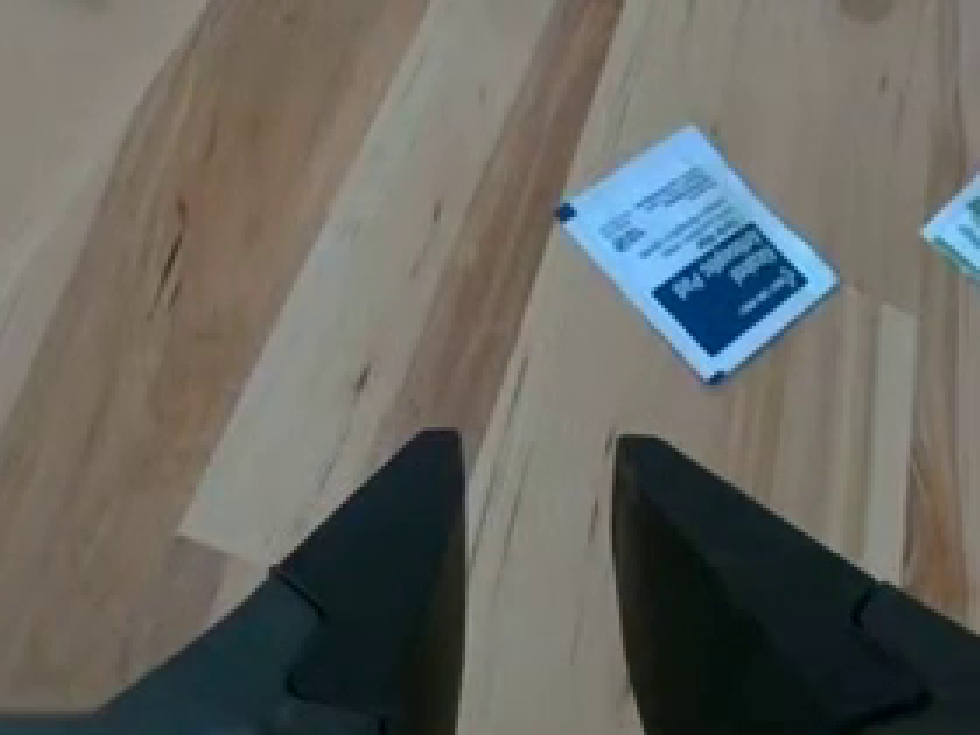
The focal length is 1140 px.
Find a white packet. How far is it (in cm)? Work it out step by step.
Pixel: (701, 253)
Opposite edges: (622, 166), (775, 334)
Size in pixels = √((775 - 622)² + (334 - 166)²) = 227 px
Real size ≈ 5.1 cm
Distance = focal length × real size / size in pixels = 1140 × 5.1 / 227 = 25.6 cm
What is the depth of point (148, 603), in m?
0.179
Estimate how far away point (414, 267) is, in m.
0.227
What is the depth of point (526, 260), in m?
0.236
